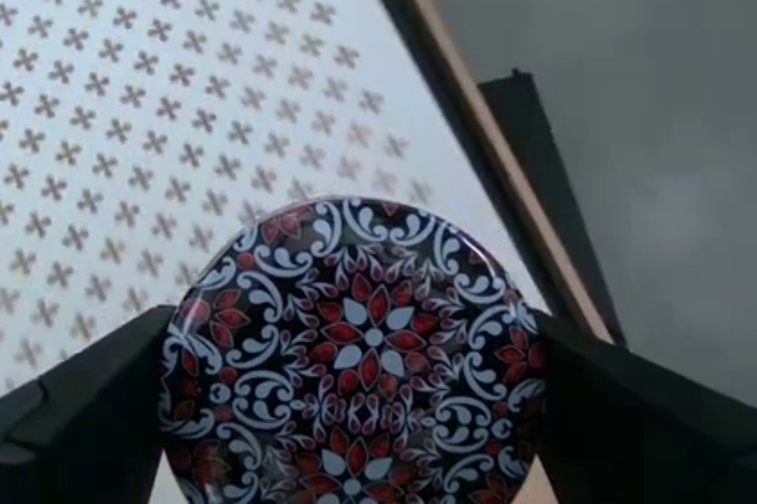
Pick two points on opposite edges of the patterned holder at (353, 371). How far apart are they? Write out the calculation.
Real size ≈ 5.9 cm
Edges: (160, 378), (543, 378)
Size in the image = 543 - 160 = 383 px
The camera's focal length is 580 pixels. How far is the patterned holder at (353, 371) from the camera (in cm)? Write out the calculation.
Distance = focal length × real size / size in the image = 580 × 5.9 / 383 = 8.9 cm
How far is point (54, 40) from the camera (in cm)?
17.4
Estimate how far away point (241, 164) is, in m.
0.172
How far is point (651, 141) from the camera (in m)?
1.131
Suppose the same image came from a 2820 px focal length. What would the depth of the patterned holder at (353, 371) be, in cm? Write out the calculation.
Distance = focal length × real size / size in the image = 2820 × 5.9 / 383 = 43.4 cm
